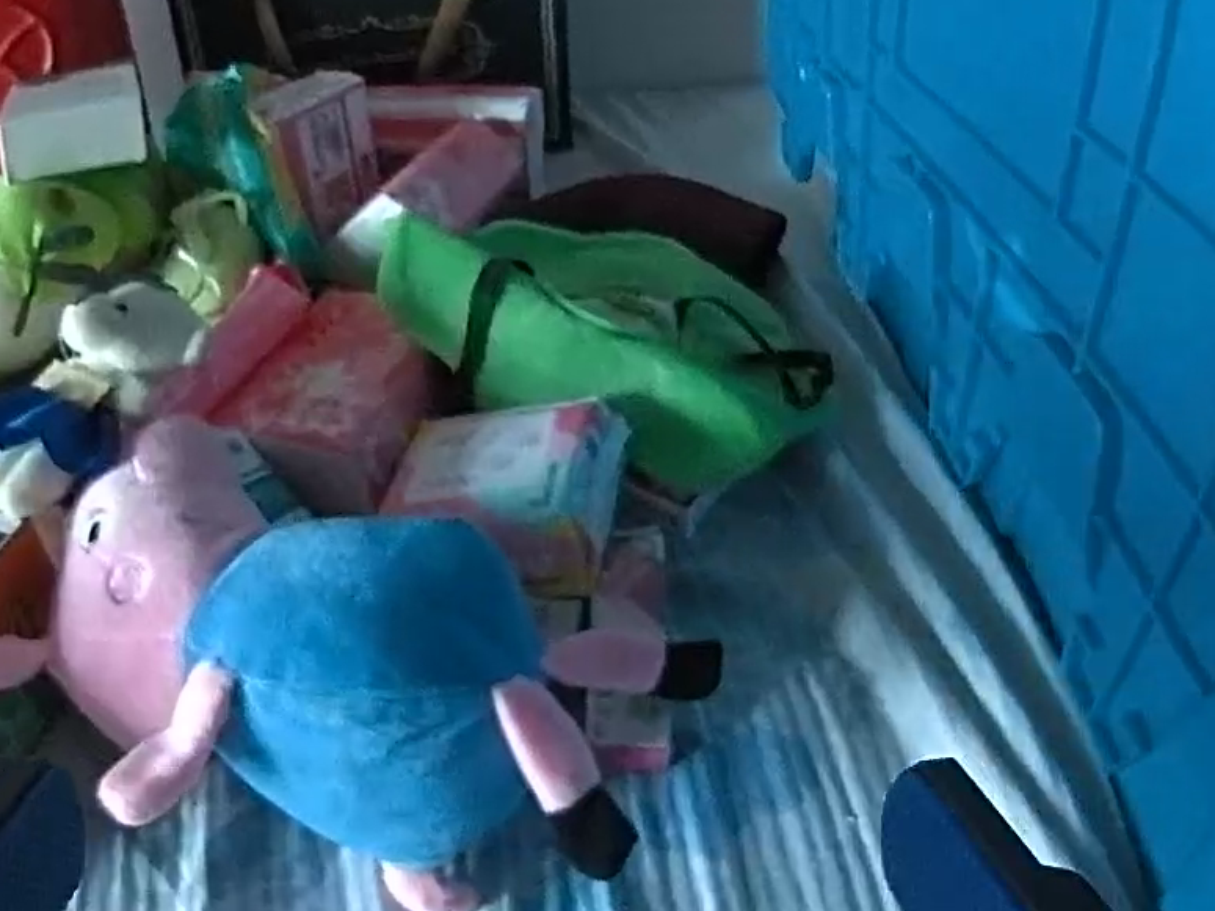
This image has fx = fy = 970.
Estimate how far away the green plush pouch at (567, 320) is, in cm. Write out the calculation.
Actual span ≈ 19.9 cm
Opposite edges: (388, 243), (814, 427)
Apparent span = √((814 - 388)² + (427 - 243)²) = 464 px
Depth = focal length · actual span / apparent span = 970 · 19.9 / 464 = 41.6 cm
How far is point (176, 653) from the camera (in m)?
0.279
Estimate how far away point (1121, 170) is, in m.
0.186
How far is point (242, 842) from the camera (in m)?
0.307
